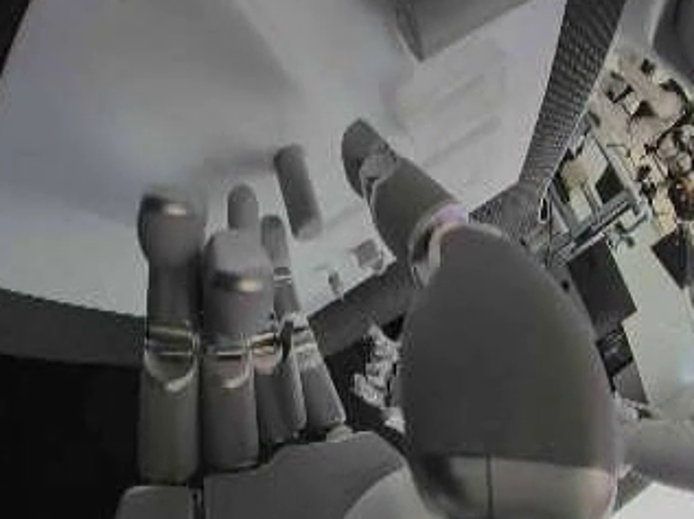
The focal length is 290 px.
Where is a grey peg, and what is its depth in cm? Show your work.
Location: (298, 182)
Edge pixels: (285, 146), (310, 237)
Span in pixels = √((310 - 285)² + (237 - 146)²) = 94 px
Real span ≈ 4.8 cm
Distance = focal length × real span / span in pixels = 290 × 4.8 / 94 = 14.8 cm
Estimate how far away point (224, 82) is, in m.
0.11
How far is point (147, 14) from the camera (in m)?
0.08
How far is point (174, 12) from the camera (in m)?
0.08
